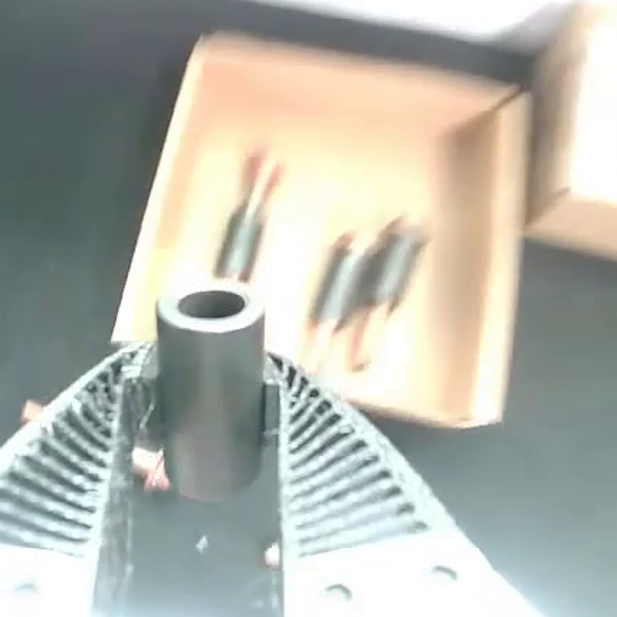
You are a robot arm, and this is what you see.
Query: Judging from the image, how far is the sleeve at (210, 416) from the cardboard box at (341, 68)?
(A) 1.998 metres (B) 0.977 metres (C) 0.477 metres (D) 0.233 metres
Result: D
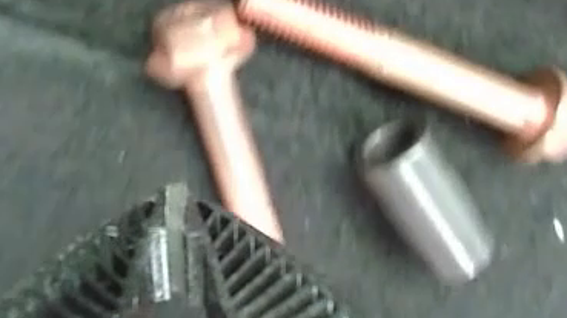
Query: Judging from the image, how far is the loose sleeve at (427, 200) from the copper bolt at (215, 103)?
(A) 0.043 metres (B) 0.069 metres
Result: A
